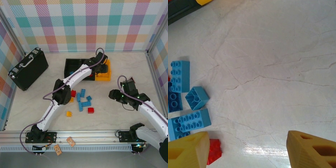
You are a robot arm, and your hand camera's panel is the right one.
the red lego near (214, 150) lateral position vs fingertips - left: 54 mm
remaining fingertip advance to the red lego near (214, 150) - 98 mm
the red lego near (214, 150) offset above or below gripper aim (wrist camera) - down: 133 mm
